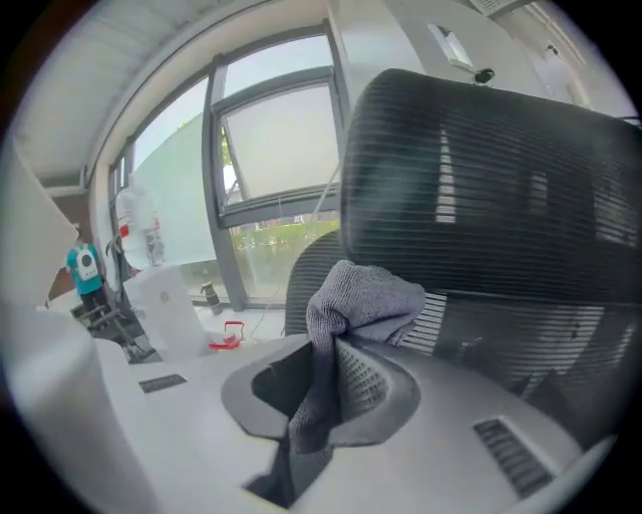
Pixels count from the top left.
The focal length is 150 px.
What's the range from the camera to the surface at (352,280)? Around 10.0 centimeters.
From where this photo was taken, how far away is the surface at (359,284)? Roughly 10.0 centimeters.
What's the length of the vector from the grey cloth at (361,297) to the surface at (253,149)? It's about 121.1 centimeters.
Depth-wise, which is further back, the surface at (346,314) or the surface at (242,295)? Looks like the surface at (242,295).
